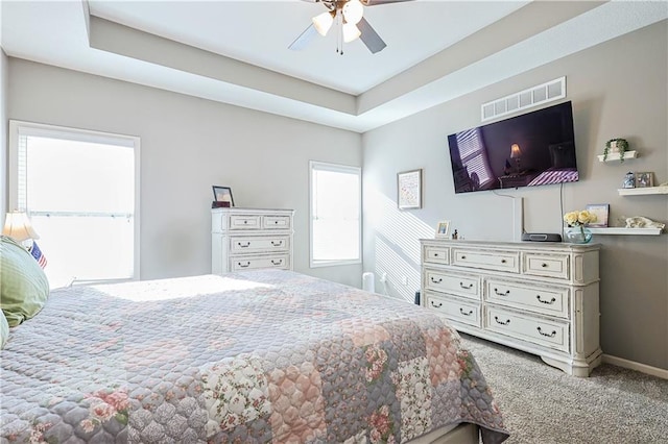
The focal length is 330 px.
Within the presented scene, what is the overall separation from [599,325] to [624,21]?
7.84 ft

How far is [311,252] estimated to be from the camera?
15.6 feet

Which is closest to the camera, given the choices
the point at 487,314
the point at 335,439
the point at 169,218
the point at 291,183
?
the point at 335,439

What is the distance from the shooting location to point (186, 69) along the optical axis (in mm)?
3242

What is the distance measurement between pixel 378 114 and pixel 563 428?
376 centimetres

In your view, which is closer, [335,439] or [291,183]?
[335,439]

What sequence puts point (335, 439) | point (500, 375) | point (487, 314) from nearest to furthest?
point (335, 439)
point (500, 375)
point (487, 314)

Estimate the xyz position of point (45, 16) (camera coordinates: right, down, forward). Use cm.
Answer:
(-209, -149, 238)

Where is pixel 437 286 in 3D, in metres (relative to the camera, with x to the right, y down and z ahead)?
(1.10, 0.68, 3.47)

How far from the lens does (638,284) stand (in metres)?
2.56

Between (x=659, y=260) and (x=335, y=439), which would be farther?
(x=659, y=260)

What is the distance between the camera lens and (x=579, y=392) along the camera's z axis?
2.19 metres

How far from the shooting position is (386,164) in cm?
486

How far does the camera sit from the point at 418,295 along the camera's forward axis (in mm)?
4066

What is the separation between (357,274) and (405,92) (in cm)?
278

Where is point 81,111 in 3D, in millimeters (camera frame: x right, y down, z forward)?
(-2487, -1097, 3232)

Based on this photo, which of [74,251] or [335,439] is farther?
[74,251]

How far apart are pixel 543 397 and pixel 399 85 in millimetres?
3304

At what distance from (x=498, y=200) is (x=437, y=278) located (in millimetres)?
1061

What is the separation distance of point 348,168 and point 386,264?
161 cm

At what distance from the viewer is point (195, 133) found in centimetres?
385

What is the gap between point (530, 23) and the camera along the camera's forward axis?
2684 mm

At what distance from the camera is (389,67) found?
12.2ft
